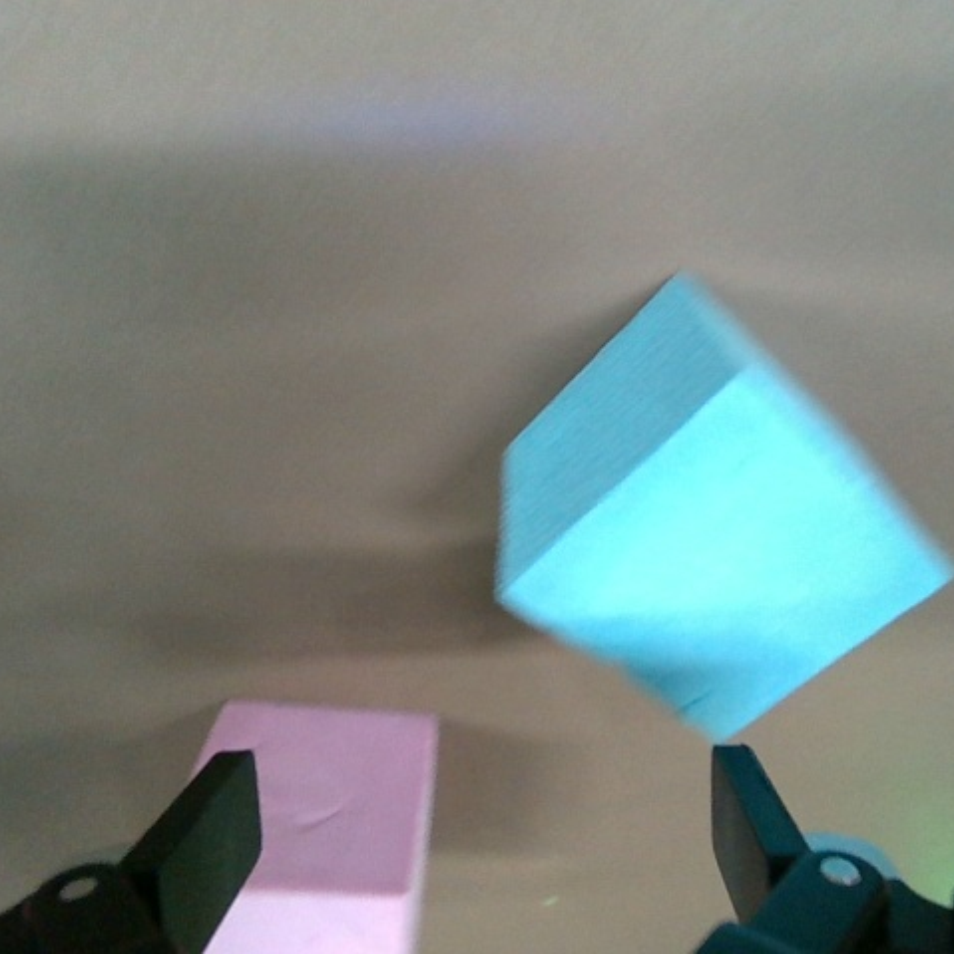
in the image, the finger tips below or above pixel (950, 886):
above
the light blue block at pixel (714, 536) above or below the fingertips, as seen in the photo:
above
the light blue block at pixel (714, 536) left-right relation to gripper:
right
